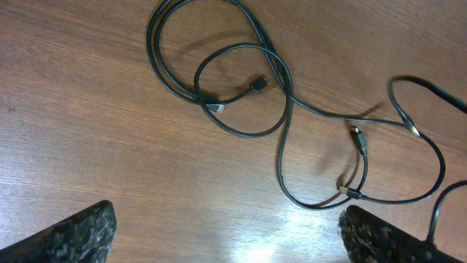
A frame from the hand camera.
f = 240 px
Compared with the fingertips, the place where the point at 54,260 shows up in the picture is lower.
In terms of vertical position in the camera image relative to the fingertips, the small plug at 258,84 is further up.
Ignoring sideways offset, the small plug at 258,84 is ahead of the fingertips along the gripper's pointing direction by 25 centimetres.
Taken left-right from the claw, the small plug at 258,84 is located 3 centimetres right.
